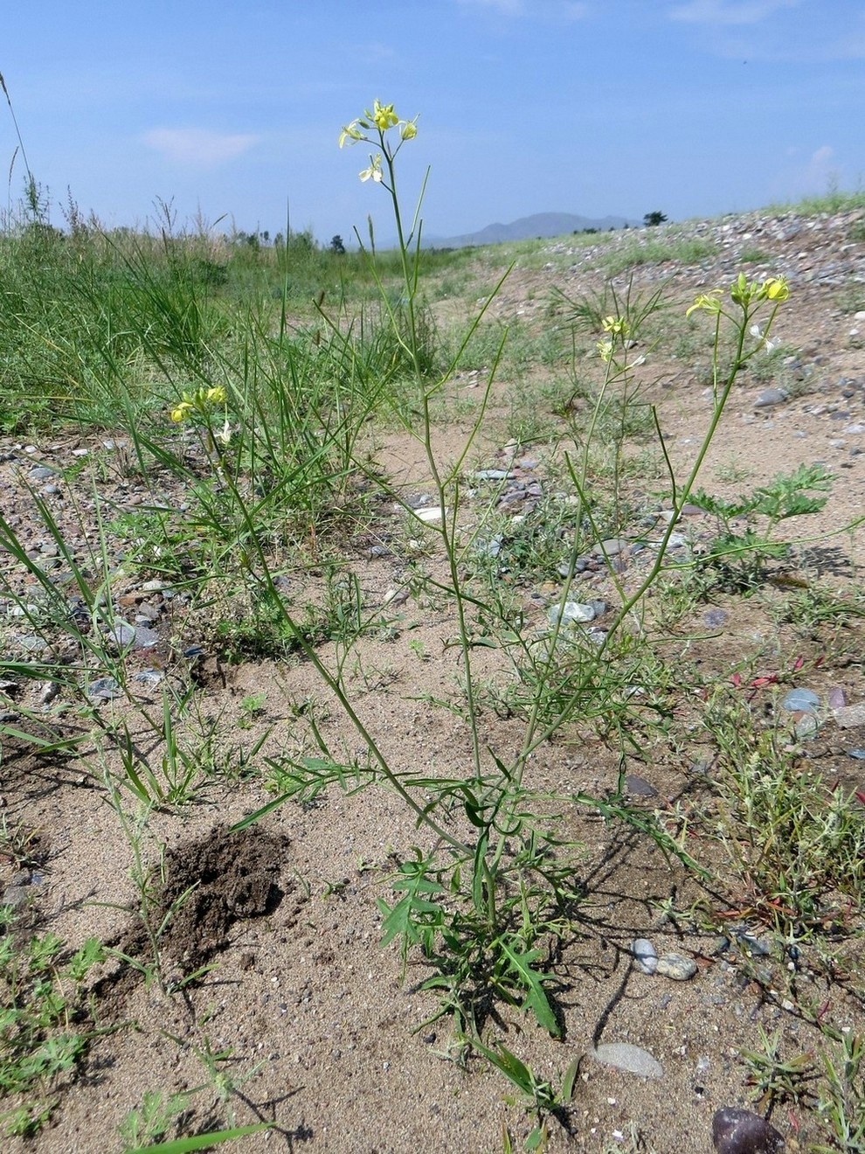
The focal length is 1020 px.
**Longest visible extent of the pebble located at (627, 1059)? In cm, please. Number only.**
4.3

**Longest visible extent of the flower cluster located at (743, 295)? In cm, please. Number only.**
5.3

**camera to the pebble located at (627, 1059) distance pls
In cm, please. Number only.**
57.8

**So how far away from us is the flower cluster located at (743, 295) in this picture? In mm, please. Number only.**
504

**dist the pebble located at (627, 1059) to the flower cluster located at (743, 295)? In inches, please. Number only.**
16.5

